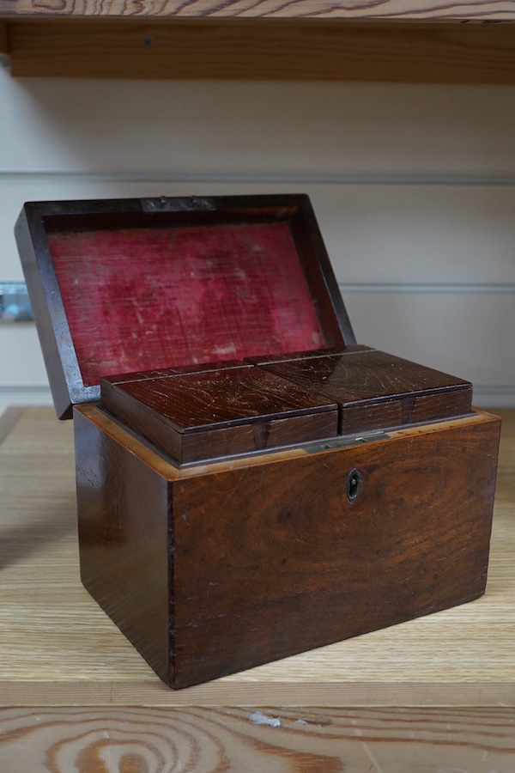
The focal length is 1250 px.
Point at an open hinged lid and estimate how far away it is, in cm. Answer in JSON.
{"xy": [175, 285], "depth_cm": 77.9}
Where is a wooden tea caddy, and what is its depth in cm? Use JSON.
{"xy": [246, 436], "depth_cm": 58.6}
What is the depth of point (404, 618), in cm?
65.2
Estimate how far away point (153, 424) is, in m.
0.59
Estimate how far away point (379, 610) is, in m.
0.64
